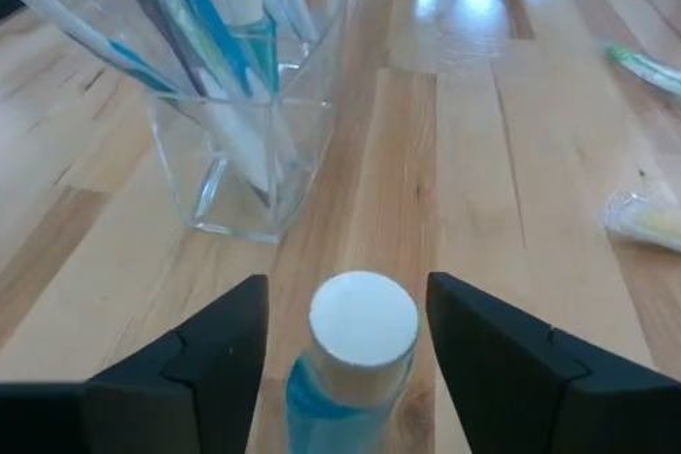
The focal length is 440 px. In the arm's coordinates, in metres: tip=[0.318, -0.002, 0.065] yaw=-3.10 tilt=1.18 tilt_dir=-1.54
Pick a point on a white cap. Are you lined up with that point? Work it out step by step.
White cap: at (360, 330)
Spot straight below the gripper: (338, 419)
Gap right in the image ≈ -0.001 m
Gap up in the image ≈ -0.019 m (as if seen from straight overhead; perspective puts the point's pixel above the landing spot)
Image right, in the arm's axes = (cos(yaw), sin(yaw)) = (cos(-3.10), sin(-3.10)) = (-0.999, -0.042)
Image up, in the arm's axes = (-sin(yaw), cos(yaw)) = (0.042, -0.999)
Move = gap right × image right + gap up × image up = -0.001 × (-0.999, -0.042) + (-0.019) × (0.042, -0.999) = (0.000, 0.019) m
Goal = tip + move = (0.318, -0.002) + (0.000, 0.019) = (0.318, 0.017) m
Length of the move = √(0.000² + 0.019²) = 0.019 m
Lined up (within 0.02 m)? 0.019 < 0.02, so yes
